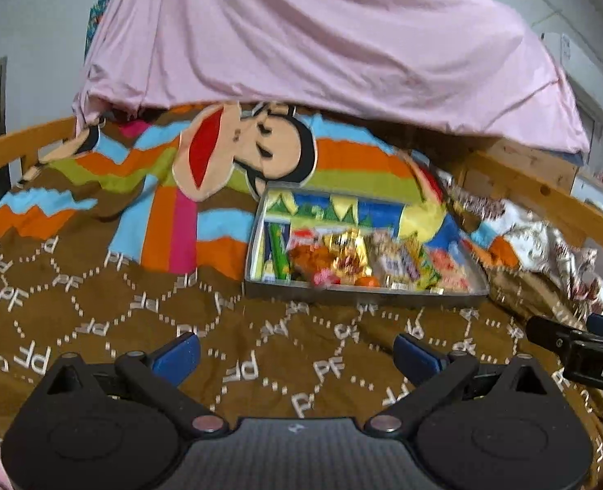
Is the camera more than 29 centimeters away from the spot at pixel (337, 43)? Yes
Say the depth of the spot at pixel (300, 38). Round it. 67 centimeters
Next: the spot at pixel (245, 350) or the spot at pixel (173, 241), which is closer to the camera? The spot at pixel (245, 350)
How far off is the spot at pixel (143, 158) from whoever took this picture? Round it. 53 centimeters
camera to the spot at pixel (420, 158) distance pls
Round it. 73 centimeters
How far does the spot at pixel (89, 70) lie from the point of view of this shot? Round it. 58 centimeters
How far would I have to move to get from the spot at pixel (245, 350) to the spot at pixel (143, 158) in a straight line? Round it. 46 centimeters
